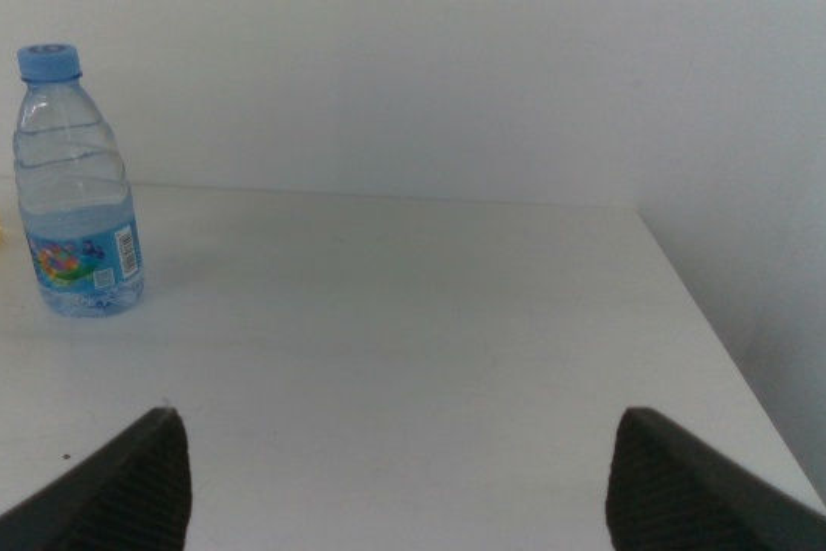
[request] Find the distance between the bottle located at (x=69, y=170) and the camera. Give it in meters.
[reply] 0.401 meters from the camera.
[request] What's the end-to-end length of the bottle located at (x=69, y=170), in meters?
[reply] Approximately 0.162 meters.
